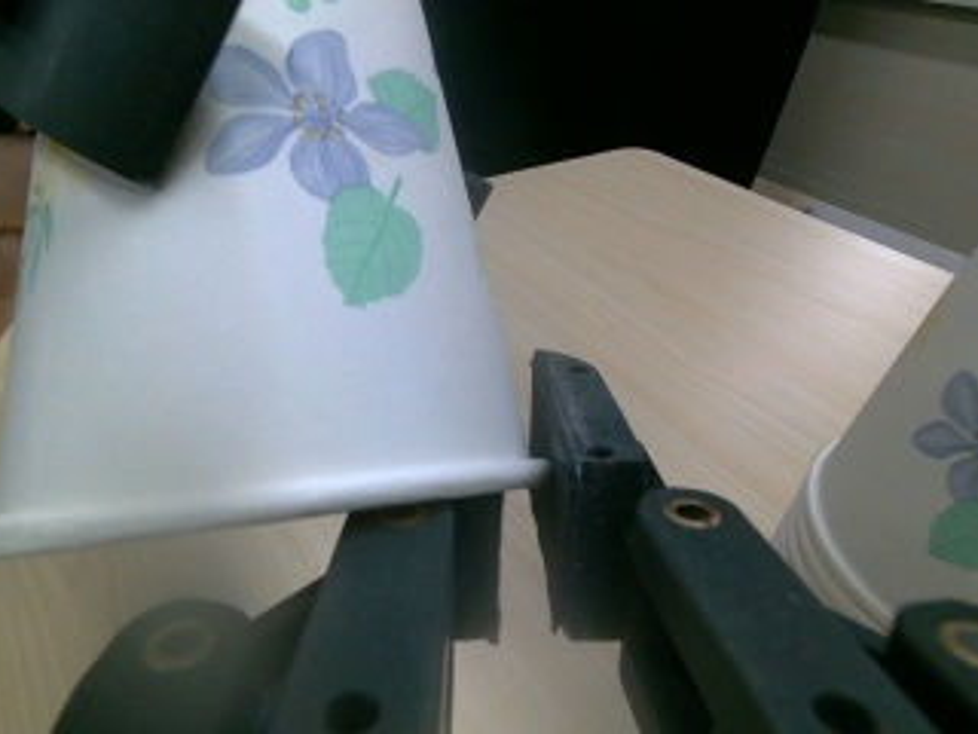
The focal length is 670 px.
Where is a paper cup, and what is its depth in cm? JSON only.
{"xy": [261, 377], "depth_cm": 6.9}
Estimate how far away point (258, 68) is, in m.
0.075
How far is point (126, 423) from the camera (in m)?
0.084
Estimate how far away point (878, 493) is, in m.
0.123
